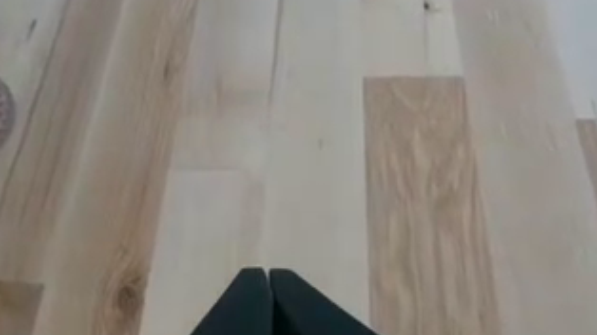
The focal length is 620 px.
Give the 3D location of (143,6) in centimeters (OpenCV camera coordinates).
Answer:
(-9.2, -9.5, 35.9)

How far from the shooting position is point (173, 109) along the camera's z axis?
12.25 inches

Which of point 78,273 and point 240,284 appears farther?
point 78,273

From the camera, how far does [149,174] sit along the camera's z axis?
288mm

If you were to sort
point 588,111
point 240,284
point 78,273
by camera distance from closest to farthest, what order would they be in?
1. point 240,284
2. point 78,273
3. point 588,111

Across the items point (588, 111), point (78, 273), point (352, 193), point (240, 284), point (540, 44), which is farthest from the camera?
point (540, 44)

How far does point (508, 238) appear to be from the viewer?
0.266m

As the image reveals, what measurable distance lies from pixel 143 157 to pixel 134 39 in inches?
3.33

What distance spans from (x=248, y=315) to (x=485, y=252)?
197mm

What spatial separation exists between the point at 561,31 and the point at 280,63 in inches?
5.64

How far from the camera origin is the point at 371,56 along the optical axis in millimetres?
330

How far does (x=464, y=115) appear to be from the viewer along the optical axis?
0.305m

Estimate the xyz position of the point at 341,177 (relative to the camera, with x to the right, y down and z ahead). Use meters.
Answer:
(0.018, 0.005, 0.286)

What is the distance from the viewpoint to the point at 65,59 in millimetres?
334

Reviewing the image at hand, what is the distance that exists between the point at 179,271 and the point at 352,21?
170mm

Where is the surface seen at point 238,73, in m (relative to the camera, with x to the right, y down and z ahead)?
(-0.032, -0.049, 0.325)

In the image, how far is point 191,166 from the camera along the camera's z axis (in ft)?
0.954

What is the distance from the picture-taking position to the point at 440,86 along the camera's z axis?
1.038 feet

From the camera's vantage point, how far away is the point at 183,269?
25.9cm

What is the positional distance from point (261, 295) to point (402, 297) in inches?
6.66

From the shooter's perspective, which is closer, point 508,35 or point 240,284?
point 240,284

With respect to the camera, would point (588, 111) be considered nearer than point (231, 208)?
No

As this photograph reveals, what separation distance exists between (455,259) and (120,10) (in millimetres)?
234
